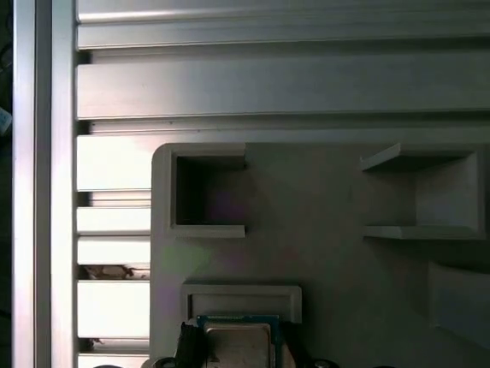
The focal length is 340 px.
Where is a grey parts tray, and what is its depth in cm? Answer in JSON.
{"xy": [304, 201], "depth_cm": 17.2}
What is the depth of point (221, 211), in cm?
17.3
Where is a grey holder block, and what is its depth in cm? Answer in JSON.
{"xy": [445, 175], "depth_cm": 14.7}
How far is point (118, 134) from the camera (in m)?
0.19
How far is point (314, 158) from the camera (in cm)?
17.2
